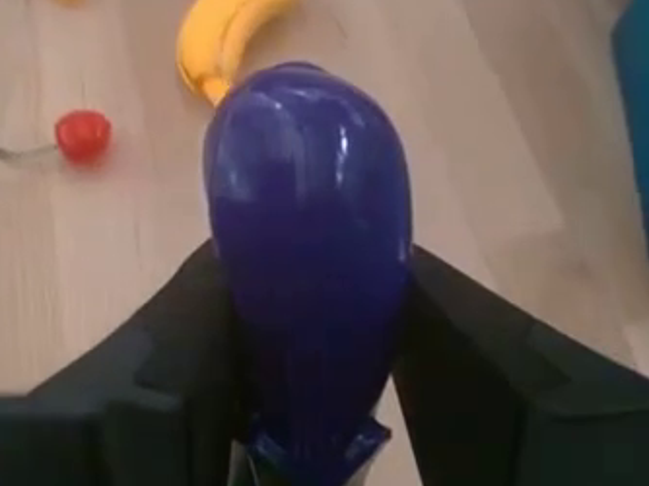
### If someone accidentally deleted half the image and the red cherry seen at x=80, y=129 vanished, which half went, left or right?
left

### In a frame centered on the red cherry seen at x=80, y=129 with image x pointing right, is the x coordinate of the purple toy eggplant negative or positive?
positive

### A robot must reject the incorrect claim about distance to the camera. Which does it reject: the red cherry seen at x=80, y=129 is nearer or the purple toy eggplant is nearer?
the red cherry is nearer

